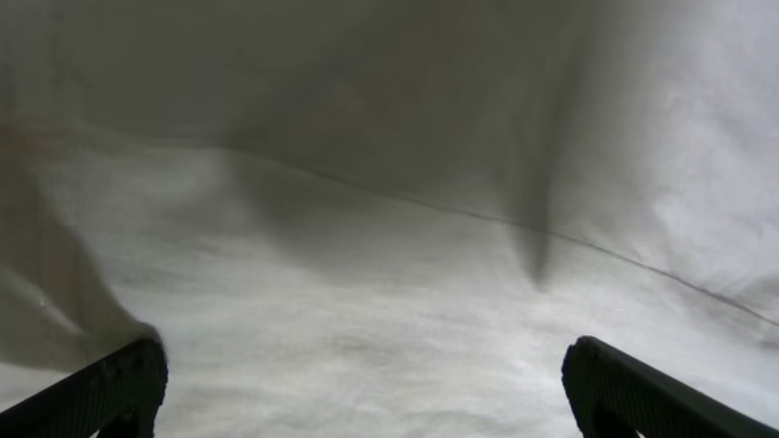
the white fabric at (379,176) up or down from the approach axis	up
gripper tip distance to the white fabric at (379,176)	4 cm
